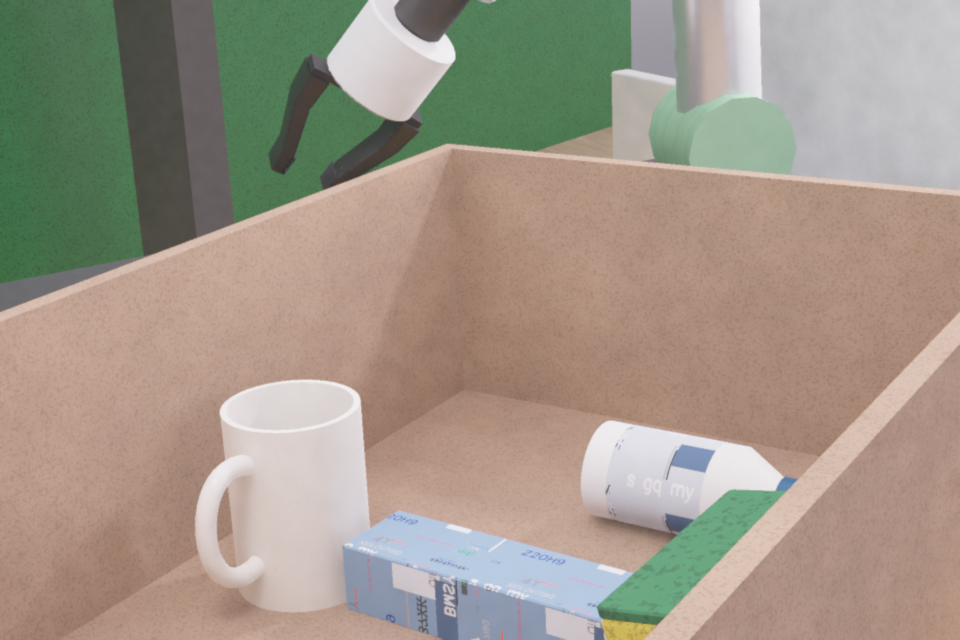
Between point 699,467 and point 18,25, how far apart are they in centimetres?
350.9

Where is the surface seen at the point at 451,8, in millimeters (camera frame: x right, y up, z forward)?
(-20, 216, 1073)

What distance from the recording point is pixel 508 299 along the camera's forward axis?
3.308ft

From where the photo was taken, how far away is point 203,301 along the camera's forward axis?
0.81 meters

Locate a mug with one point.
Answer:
[287,494]

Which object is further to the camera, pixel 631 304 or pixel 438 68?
pixel 438 68

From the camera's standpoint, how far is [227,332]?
2.732ft

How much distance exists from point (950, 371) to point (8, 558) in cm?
43.1

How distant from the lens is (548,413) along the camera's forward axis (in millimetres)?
1003

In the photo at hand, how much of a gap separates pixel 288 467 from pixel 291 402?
0.07 m

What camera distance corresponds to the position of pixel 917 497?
0.59m

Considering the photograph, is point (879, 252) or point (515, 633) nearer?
point (515, 633)

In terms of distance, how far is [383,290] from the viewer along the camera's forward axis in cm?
95.2

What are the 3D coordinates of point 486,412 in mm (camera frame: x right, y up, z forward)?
(4, -60, 1010)

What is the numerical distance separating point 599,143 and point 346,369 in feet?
16.39

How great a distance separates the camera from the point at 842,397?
90.2 centimetres

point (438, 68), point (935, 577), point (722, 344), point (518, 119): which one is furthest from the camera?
point (518, 119)

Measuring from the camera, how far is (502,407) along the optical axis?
1.02 m
